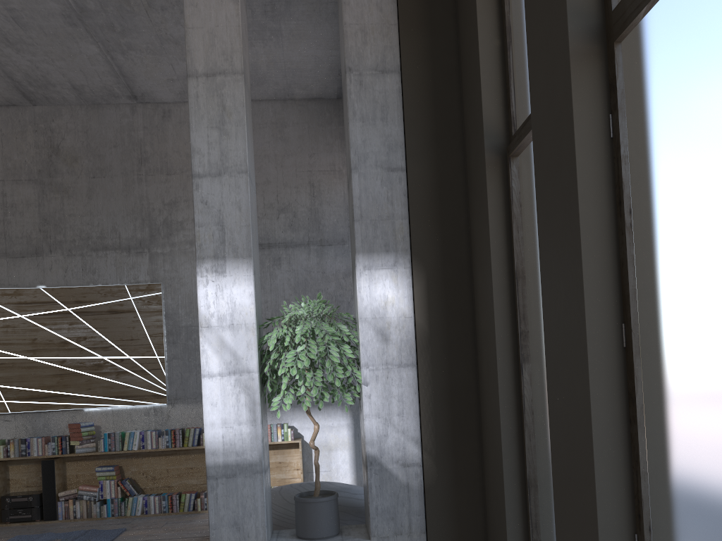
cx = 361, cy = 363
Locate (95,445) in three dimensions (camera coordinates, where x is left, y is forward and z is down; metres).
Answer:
(3.19, 7.43, 0.99)

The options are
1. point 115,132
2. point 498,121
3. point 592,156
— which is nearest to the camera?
point 592,156

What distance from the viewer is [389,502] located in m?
4.48

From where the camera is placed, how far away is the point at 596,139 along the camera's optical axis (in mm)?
2692

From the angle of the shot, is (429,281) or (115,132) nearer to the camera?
(429,281)

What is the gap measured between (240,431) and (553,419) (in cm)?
226

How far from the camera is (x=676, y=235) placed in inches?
91.1

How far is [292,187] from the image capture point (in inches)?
311

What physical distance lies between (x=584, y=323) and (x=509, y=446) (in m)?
1.52

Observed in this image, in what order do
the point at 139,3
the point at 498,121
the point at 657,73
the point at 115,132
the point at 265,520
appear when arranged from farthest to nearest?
the point at 115,132, the point at 139,3, the point at 265,520, the point at 498,121, the point at 657,73

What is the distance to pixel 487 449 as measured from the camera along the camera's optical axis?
4376 mm

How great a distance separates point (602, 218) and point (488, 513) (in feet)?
8.02

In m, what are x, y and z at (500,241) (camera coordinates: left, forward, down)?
(-0.91, 4.05, -0.80)

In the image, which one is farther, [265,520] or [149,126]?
[149,126]

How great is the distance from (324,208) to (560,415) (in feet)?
18.3

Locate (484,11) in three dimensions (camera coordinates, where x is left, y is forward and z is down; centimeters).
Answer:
(-82, 408, -232)

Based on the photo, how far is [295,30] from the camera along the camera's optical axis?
634 cm

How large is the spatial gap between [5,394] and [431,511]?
5728mm

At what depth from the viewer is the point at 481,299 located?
14.2 ft

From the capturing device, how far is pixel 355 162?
4512mm

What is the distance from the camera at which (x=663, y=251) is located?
240cm

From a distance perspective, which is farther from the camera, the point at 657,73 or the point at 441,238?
the point at 441,238

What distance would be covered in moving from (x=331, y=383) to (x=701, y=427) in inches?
123
